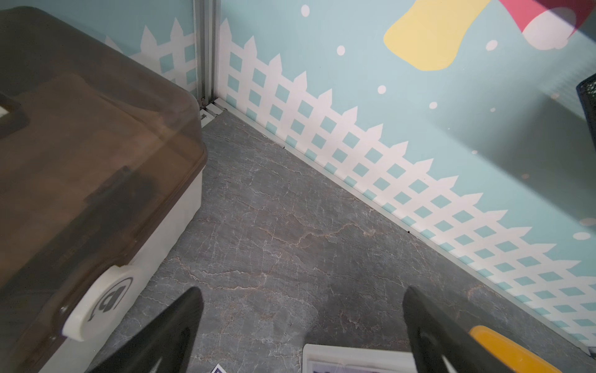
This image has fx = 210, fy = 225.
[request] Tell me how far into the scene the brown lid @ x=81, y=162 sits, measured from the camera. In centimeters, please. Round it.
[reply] Approximately 13 centimeters
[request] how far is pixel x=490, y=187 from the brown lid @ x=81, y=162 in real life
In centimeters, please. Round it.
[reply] Approximately 58 centimeters
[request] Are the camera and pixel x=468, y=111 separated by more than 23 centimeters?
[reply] Yes
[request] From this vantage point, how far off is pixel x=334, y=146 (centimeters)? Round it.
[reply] Approximately 49 centimeters
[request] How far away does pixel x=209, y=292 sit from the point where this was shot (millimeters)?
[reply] Approximately 304 millimeters
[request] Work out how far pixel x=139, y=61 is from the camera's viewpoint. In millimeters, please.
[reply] Approximately 342 millimeters
